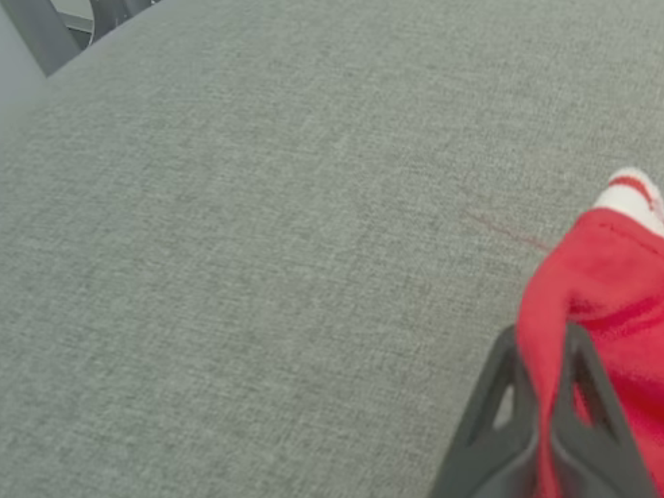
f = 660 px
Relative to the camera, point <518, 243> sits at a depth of 6.9 in.
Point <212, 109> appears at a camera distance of 10.0 in.
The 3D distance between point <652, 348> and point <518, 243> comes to 2.2 in.
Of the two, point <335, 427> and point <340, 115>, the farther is point <340, 115>.
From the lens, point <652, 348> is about 5.0 in away.
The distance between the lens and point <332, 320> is 6.8 in.
